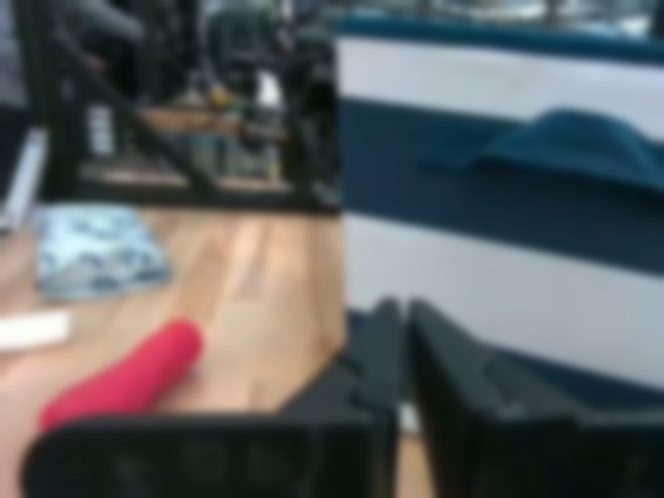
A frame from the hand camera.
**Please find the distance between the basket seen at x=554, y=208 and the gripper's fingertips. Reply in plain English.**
My estimate: 14.6cm.

